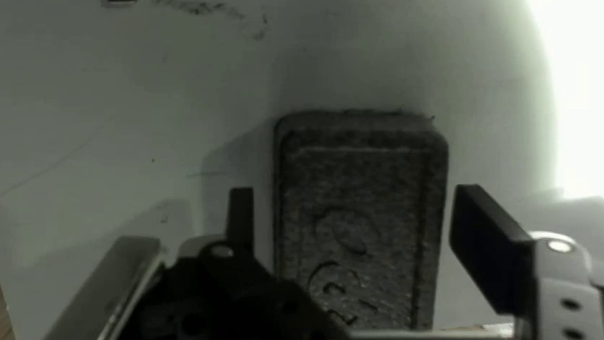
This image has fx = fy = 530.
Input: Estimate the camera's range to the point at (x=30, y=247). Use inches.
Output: approx. 7.7 in
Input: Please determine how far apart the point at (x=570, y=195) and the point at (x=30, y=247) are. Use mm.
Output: approx. 196 mm
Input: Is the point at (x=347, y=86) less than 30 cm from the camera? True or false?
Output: true
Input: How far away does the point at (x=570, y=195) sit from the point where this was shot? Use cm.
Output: approx. 18.9 cm
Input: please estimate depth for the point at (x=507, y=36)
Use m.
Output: approx. 0.175 m
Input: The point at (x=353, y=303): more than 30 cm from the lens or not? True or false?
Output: false
